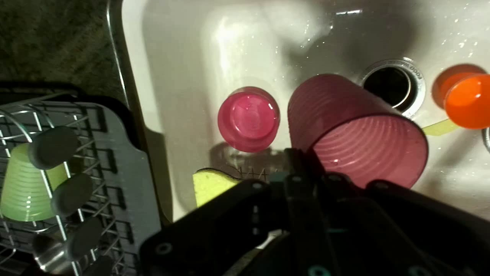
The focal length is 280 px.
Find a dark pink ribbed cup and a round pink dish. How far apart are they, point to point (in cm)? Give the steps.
Dark pink ribbed cup: pixel (329, 104), depth ≈ 16.4 cm
Round pink dish: pixel (250, 119), depth ≈ 57.5 cm
Difference across the image ≈ 4.5 cm
Depth difference = 57.5 - 16.4 = 41.1 cm
Straight-line distance = √(difference across the image² + depth difference²) = √(4.5² + 41.1²) = 41.3 cm
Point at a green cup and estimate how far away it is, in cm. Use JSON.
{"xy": [28, 191], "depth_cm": 35.5}
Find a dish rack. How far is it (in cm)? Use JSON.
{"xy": [133, 191], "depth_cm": 41.6}
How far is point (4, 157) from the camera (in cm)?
45.1
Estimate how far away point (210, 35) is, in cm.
52.4
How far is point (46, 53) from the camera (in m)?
0.41
